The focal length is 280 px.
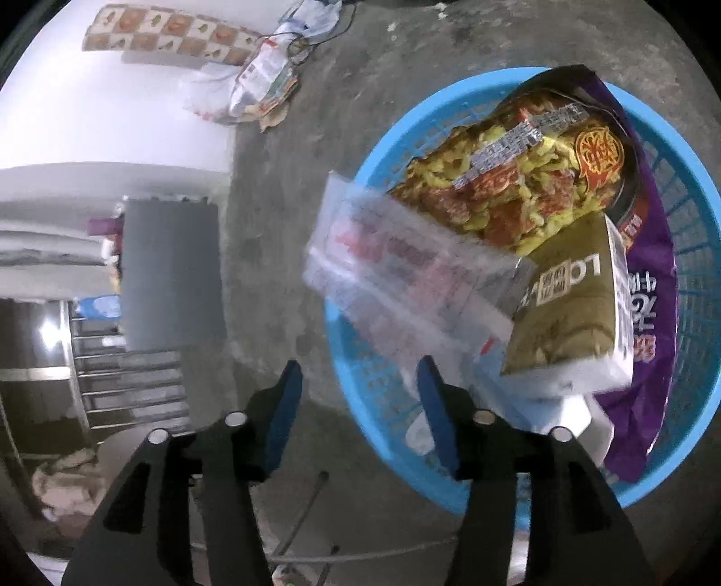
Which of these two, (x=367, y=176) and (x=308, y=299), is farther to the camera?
(x=308, y=299)

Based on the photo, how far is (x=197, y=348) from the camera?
4.702 ft

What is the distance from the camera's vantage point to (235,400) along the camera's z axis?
1.01 meters

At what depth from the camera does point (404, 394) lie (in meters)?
0.20

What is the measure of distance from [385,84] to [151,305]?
3.110 ft

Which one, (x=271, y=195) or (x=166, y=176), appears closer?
(x=271, y=195)

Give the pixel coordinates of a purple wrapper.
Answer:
(653, 288)

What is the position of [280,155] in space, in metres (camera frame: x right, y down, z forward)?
(-0.204, -0.378, 0.650)

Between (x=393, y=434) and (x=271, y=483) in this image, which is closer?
(x=393, y=434)

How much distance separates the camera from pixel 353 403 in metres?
0.19

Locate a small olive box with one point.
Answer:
(568, 310)

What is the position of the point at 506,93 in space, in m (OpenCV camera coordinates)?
(0.074, -0.101, 0.094)

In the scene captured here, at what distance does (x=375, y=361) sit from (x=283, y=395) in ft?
0.39

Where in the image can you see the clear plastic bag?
(405, 275)

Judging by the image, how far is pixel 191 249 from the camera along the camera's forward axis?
0.91 m

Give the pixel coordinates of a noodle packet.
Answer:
[517,180]

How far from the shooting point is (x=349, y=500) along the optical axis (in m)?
0.53

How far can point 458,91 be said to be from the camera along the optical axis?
108 mm

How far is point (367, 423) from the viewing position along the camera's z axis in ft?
0.59

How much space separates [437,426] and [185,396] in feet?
8.59

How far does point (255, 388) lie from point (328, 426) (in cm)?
37.9

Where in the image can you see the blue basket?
(685,252)
